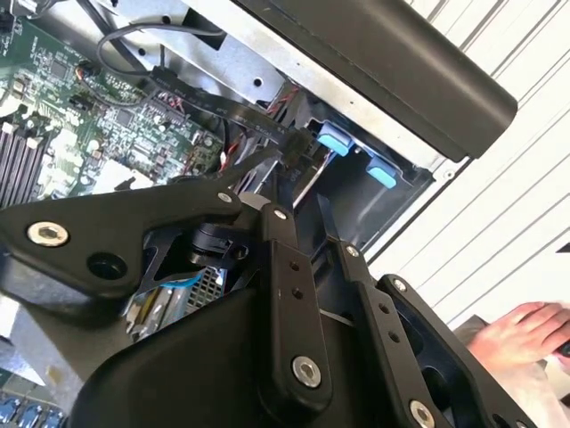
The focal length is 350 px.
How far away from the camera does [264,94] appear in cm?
22.4

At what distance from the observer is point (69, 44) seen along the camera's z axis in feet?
0.971

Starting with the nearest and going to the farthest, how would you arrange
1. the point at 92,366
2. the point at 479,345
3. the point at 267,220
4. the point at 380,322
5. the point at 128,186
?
the point at 92,366, the point at 380,322, the point at 267,220, the point at 128,186, the point at 479,345

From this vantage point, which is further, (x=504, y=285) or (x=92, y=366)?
(x=504, y=285)

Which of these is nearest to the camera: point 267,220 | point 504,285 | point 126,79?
point 267,220

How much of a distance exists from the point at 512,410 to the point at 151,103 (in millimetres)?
314

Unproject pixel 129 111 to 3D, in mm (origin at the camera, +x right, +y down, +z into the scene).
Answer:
(-137, -89, 311)

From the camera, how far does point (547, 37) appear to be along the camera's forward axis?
0.919 ft

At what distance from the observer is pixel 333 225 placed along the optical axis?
5.49 inches

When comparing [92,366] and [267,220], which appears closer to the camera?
[92,366]

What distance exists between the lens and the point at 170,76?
0.176m

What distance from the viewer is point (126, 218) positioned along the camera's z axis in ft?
0.265

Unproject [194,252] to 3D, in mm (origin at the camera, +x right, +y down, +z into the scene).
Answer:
(-26, 12, 105)

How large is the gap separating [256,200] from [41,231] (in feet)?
0.236

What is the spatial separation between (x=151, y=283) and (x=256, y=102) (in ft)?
0.536

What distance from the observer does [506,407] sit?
83 millimetres

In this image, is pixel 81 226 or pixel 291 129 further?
pixel 291 129

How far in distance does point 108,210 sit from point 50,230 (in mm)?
14

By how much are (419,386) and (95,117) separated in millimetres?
335

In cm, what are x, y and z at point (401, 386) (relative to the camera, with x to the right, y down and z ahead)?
(2.3, 3.5, 7.0)

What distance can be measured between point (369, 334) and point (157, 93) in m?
0.284

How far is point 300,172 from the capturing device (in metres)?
0.194

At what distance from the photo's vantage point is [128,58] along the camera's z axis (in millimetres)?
296
